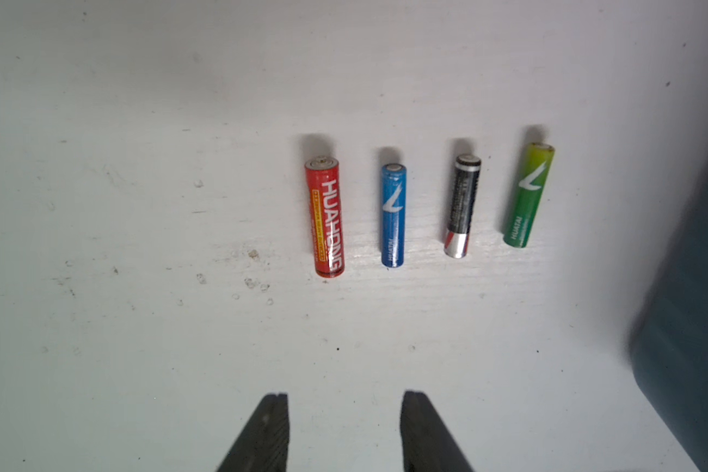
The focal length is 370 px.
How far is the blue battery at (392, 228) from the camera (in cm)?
15.7
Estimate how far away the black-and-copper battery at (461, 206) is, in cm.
15.3
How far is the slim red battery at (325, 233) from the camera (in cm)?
14.7
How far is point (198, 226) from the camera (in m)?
0.157
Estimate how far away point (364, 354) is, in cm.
19.5
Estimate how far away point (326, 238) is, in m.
0.149
